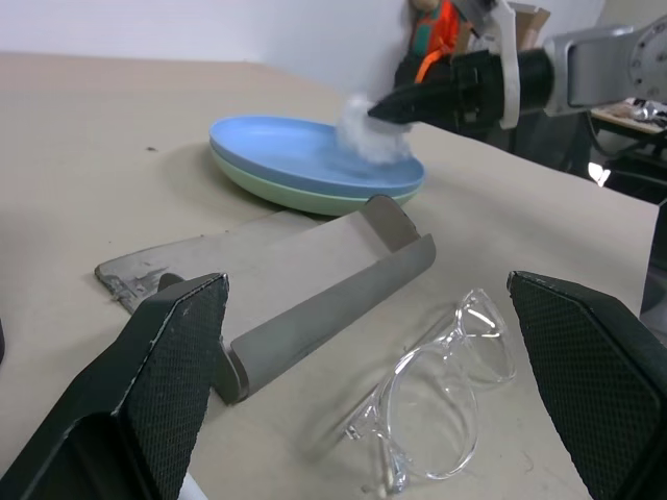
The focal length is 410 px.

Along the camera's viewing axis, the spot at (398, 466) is 13.9 centimeters out.
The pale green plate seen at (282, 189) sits 26.4 centimeters from the camera.
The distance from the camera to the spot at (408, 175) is 32.1 centimeters.
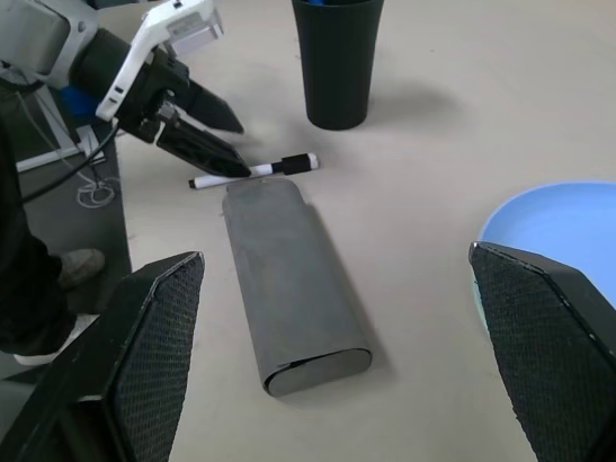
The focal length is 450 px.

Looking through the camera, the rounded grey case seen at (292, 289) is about 26.4 centimeters away.
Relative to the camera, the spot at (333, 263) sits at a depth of 30.5 centimeters.
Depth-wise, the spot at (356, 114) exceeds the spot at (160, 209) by 6.1 centimeters.
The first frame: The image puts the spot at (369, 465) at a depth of 13.7 centimeters.
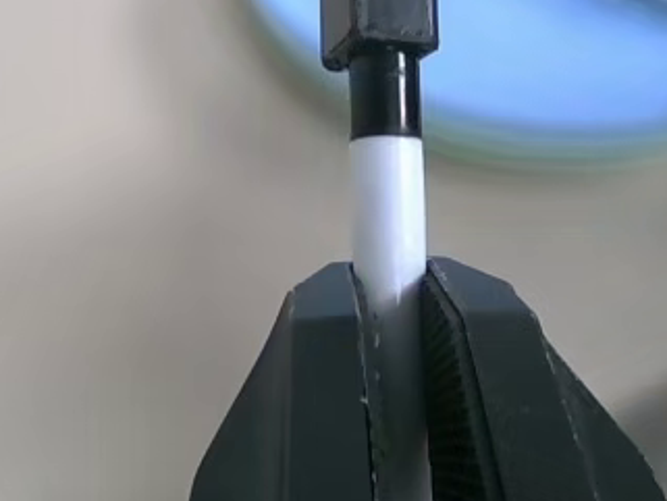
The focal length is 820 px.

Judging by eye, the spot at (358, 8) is 10.4 centimeters from the camera.
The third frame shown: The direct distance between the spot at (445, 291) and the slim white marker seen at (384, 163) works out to 2.3 centimeters.
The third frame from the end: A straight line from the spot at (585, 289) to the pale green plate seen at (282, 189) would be 20.8 centimeters long.
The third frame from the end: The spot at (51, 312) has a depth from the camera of 16.5 centimeters.
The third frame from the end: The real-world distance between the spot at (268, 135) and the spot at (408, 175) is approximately 13.3 centimeters.
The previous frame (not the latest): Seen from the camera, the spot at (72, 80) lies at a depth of 31.8 centimeters.
